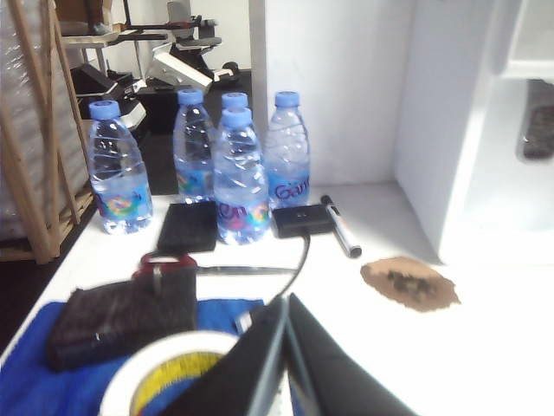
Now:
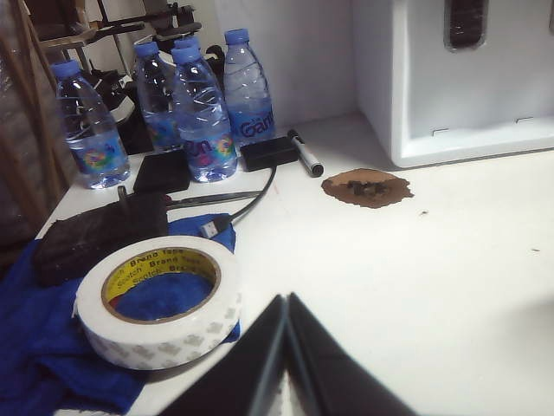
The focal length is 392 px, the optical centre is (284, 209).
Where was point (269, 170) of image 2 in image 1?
[302, 241]
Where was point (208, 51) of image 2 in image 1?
[223, 67]
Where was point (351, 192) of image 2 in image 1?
[392, 285]
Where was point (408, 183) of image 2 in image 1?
[454, 285]
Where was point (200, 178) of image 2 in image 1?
[227, 238]
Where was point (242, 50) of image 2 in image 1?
[290, 114]
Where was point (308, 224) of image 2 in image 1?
[347, 321]
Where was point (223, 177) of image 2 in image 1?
[251, 240]
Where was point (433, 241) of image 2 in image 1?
[488, 370]
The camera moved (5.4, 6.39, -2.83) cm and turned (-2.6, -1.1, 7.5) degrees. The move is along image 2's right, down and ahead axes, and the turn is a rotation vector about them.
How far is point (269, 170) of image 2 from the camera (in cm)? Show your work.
Match in image 1: (302, 241)
Lens distortion: small
Without the rotation = (302, 241) rotated by (2.6, 1.1, -7.5) degrees = (312, 220)
Shift in y = 220 - 170 = 50 px
Pixels from centre = 220 - 209 = 11 px
Depth = (focal length * move down - pixels from centre * move ahead) / shift = (392 * 6.39 - 11 * (-2.83)) / 50 = (2504.88 - (-31.13)) / 50 = 2536.01 / 50 = 50.7 cm
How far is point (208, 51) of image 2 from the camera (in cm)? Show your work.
Match in image 1: (223, 67)
Lens distortion: small
Without the rotation = (223, 67) rotated by (2.6, 1.1, -7.5) degrees = (210, 56)
Shift in y = 56 - 51 = 5 px, too small to triangulate
Depth ~ 593.0 cm
